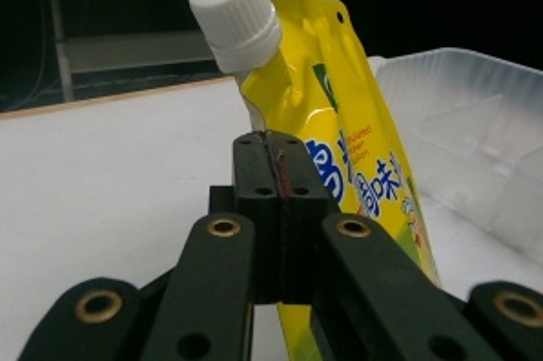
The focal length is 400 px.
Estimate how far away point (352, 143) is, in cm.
16.2
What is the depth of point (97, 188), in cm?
32.8
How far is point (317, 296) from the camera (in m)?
0.075
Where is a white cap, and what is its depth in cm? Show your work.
Pixel: (232, 13)
Edge pixels: (204, 32), (269, 1)
Size in the image = sqrt((269 - 204)^2 + (32 - 1)^2) = 72 px
Actual size ≈ 2.2 cm
Distance = focal length * actual size / size in the image = 400 * 2.2 / 72 = 12.2 cm
